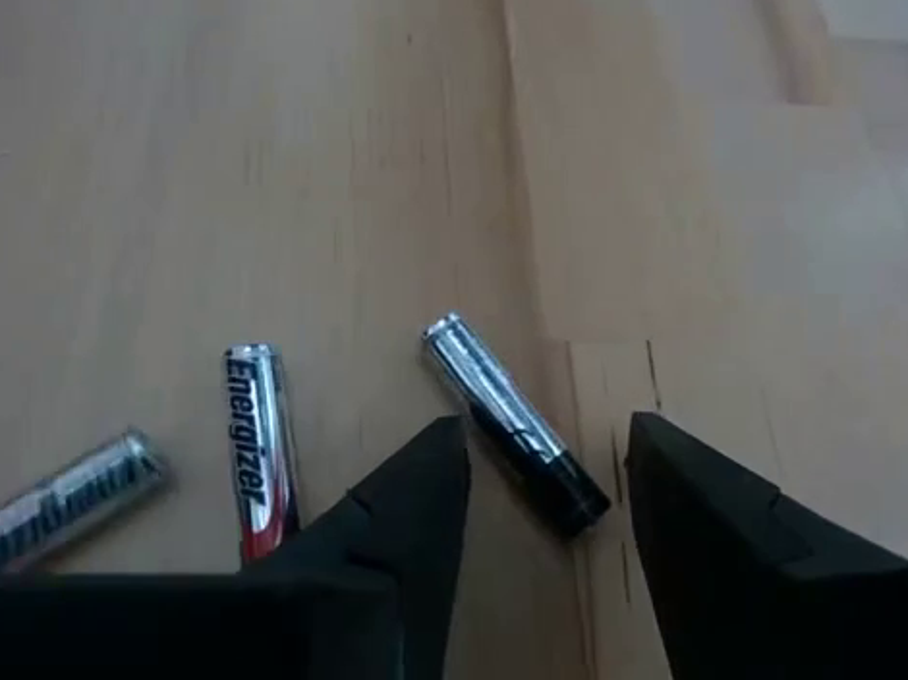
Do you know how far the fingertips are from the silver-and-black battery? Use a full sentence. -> From the fingertips, the distance to the silver-and-black battery comes to 0.3 in.
